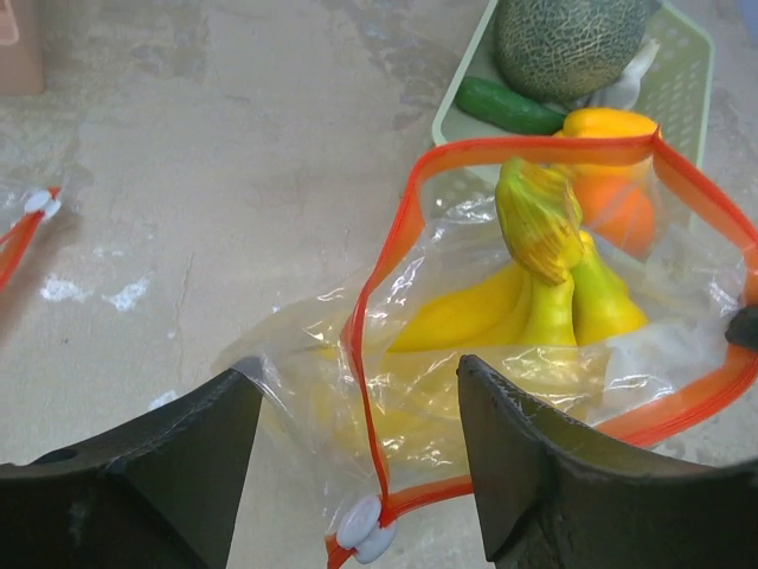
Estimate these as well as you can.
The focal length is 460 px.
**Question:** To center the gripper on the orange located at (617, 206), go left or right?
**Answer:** Right!

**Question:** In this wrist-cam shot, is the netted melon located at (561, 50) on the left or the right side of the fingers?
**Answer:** Hmm, right.

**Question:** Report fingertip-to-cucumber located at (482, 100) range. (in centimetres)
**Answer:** It's 31.1cm.

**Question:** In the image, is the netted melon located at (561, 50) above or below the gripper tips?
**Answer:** In the image, the netted melon located at (561, 50) is above the gripper tips.

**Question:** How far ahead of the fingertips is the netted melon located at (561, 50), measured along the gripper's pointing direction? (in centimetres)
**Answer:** 28.6cm ahead.

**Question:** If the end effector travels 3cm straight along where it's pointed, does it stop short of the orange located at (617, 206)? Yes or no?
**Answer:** Yes

